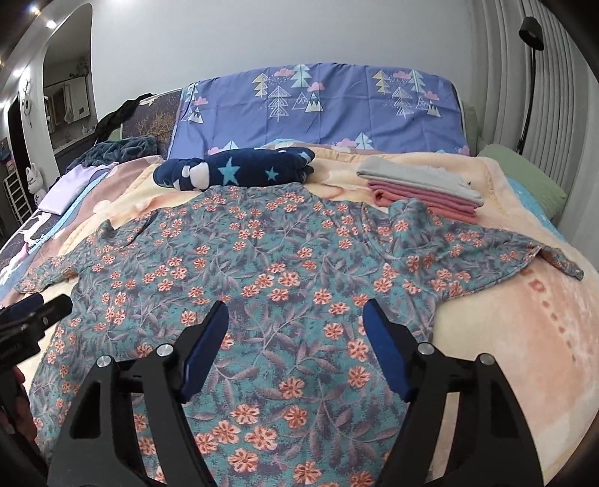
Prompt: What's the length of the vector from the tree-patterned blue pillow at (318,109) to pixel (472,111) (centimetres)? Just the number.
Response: 90.4

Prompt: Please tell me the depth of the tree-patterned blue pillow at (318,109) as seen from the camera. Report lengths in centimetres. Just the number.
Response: 90.4

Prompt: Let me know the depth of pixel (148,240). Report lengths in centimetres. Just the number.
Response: 30.3

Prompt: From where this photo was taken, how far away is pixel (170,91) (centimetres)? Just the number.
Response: 92.5

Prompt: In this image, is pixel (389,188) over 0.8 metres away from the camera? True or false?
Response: False.

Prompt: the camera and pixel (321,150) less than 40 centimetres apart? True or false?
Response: False.

